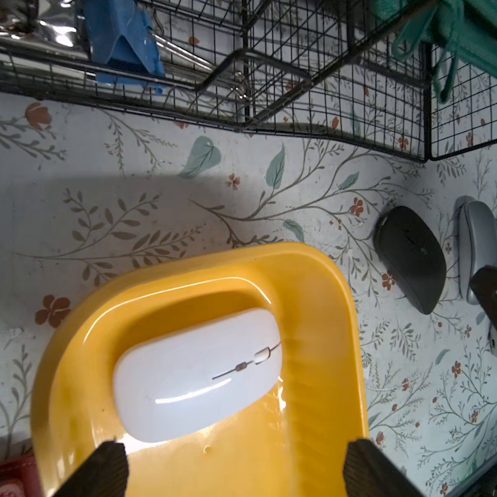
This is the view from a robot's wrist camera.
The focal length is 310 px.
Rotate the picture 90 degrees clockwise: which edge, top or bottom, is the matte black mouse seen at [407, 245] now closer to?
bottom

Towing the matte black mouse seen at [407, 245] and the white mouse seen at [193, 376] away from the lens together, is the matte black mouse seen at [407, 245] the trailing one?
no

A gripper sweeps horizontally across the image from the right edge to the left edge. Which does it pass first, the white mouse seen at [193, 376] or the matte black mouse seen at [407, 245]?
the matte black mouse

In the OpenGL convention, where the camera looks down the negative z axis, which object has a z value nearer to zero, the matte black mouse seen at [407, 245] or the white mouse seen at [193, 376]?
the white mouse

